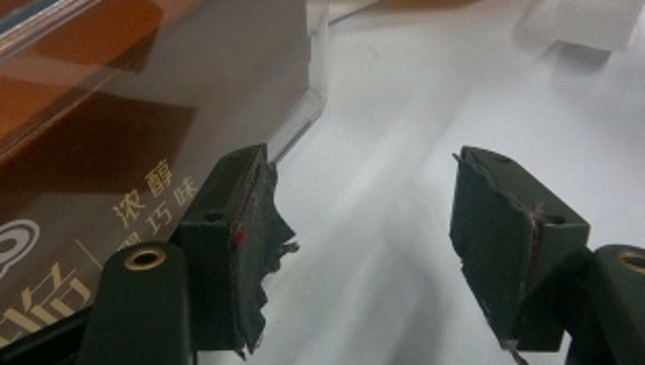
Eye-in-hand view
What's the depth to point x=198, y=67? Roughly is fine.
about 10 cm
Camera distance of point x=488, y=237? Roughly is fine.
about 8 cm
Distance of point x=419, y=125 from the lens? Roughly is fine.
about 15 cm
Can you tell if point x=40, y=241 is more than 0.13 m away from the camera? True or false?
false
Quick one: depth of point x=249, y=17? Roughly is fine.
about 10 cm
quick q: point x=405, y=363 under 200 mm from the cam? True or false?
true
